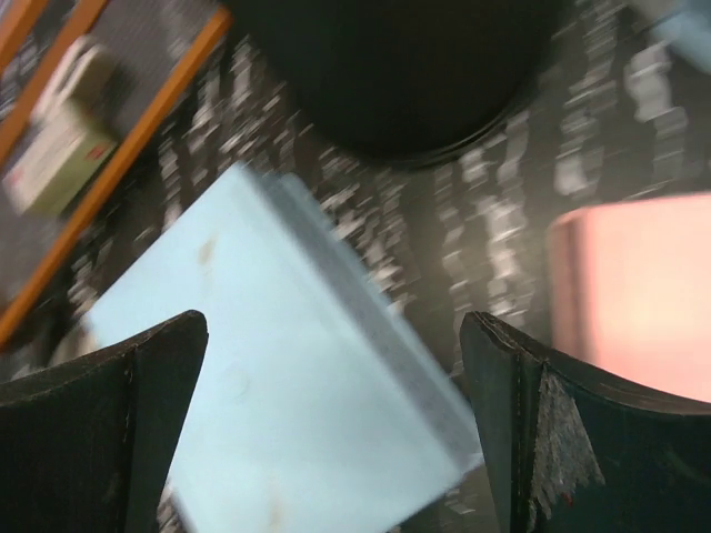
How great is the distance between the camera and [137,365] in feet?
0.324

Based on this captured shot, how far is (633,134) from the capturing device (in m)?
0.307

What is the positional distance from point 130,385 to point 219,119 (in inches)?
15.48

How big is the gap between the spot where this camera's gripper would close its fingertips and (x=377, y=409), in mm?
141

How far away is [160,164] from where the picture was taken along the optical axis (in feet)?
1.502

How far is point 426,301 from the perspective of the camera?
0.350 metres

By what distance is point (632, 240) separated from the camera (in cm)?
23.0

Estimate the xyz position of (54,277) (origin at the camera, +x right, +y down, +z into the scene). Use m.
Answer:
(-0.348, 0.007, 0.499)

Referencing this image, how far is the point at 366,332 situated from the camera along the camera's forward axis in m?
0.284

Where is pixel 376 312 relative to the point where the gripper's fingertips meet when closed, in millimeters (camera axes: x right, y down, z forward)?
(23, 15, 180)

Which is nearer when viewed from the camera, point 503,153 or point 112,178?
point 503,153

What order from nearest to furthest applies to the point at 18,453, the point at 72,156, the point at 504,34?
1. the point at 18,453
2. the point at 504,34
3. the point at 72,156

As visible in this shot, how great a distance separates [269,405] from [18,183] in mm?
387

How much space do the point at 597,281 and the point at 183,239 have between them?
0.922 ft

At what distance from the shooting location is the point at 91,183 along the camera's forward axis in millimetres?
466

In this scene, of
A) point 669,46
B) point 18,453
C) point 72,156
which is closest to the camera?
point 18,453

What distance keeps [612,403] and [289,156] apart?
373 millimetres

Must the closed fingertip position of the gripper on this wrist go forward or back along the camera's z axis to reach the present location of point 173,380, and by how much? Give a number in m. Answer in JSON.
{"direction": "back", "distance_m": 0.029}

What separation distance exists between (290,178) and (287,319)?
146 millimetres

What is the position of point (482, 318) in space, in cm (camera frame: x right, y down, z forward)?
(3.8, 1.4, 13.3)

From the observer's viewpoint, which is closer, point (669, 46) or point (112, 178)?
point (669, 46)

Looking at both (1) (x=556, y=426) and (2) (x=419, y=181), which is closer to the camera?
(1) (x=556, y=426)

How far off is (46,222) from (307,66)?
412 millimetres

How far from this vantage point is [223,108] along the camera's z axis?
1.426ft

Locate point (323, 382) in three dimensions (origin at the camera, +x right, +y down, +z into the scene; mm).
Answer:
(-21, 73, 284)

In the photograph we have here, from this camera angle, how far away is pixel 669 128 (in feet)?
0.985

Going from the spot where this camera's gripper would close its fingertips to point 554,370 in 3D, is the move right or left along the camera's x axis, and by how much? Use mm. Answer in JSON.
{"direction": "right", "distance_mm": 50}
